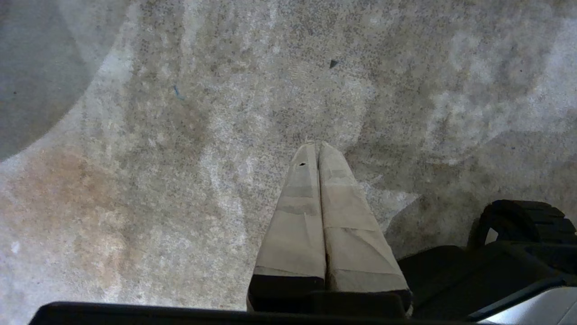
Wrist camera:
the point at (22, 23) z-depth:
0.46m.
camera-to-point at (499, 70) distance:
0.44m.
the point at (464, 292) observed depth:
0.30m.
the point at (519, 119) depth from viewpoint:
0.45m.
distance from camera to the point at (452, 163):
0.48m.
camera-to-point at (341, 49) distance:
0.44m.
